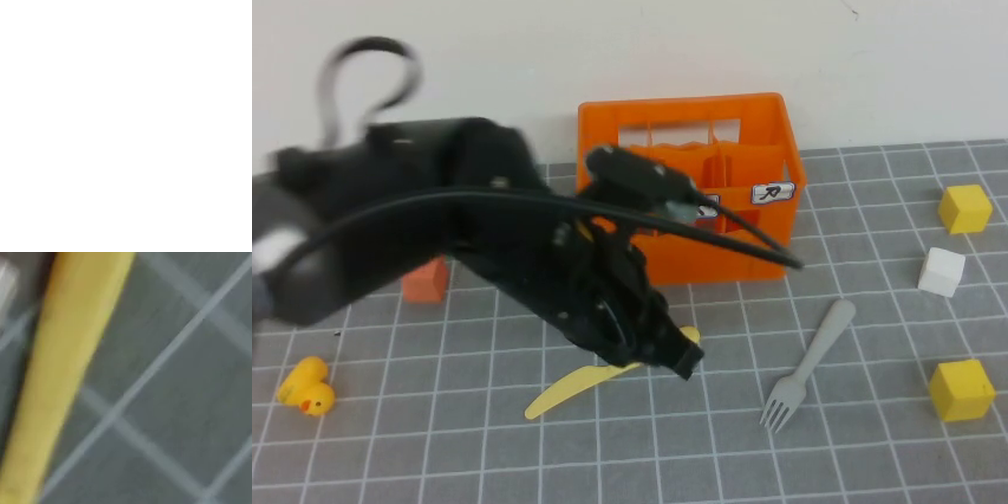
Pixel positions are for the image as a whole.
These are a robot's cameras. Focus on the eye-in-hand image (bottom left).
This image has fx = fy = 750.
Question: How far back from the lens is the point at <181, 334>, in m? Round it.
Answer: Depth: 0.26 meters.

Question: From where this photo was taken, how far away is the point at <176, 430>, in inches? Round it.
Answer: Maybe 10 inches.

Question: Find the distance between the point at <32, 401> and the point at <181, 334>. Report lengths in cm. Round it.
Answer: Best guess: 6 centimeters.

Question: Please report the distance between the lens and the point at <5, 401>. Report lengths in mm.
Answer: The camera is 241 millimeters from the point at <5, 401>.

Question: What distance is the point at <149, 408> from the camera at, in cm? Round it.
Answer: Close to 25 centimeters.

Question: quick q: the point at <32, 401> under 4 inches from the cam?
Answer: No.

